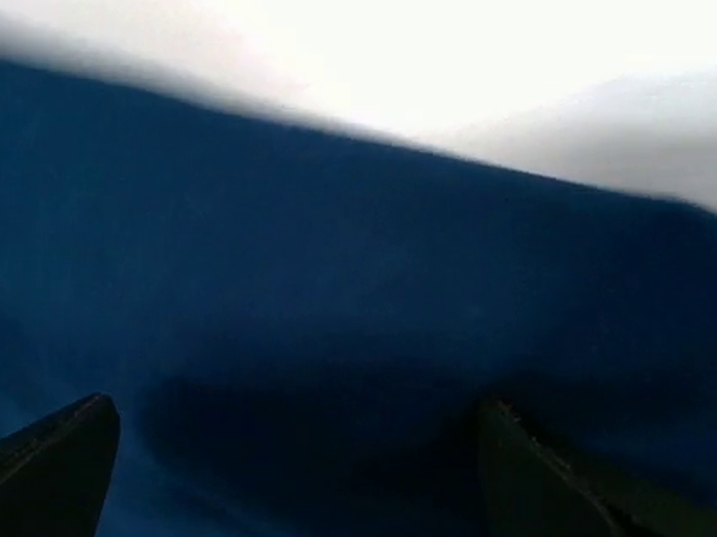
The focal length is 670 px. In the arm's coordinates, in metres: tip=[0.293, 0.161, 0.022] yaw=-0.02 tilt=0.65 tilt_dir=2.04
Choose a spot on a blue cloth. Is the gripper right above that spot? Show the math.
Blue cloth: at (295, 303)
Going straight down, the gripper lands at: (303, 404)
Error right in the picture ≈ -0.001 m
Error up in the picture ≈ 0.024 m
Picture right, in the arm's axes = (cos(yaw), sin(yaw)) = (cos(-0.02), sin(-0.02)) = (1.000, -0.020)
Picture up, in the arm's axes = (-sin(yaw), cos(yaw)) = (0.020, 1.000)
Move = error right × picture right + error up × picture up = -0.001 × (1.000, -0.020) + 0.024 × (0.020, 1.000) = (-0.001, 0.024) m
Target = tip + move = (0.293, 0.161) + (-0.001, 0.024) = (0.292, 0.185) m
Distance to move = √((-0.001)² + 0.024²) = 0.024 m
Lined up (within 0.02 m)? 0.024 ≥ 0.02, so no
